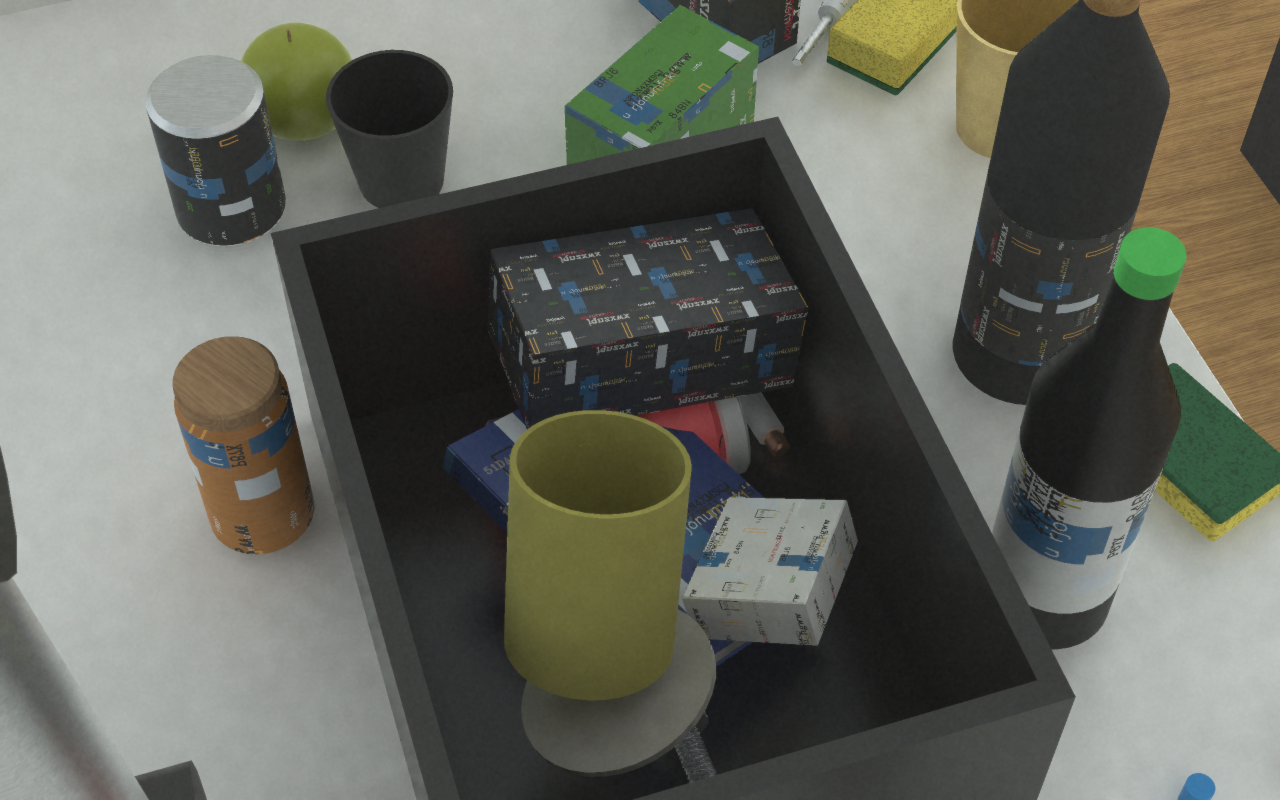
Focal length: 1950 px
Confirm or deny: the can is wider than 10 centimeters. Answer in JSON. Answer: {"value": false}
I'm wondering whether the mug @ <594, 566> is less wide than 5 centimeters. Answer in JSON. Answer: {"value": false}
What is the Euclidean distance between the can @ <217, 149> and the mug @ <594, 566> in centimeters? Answer in JSON. Answer: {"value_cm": 46.8}
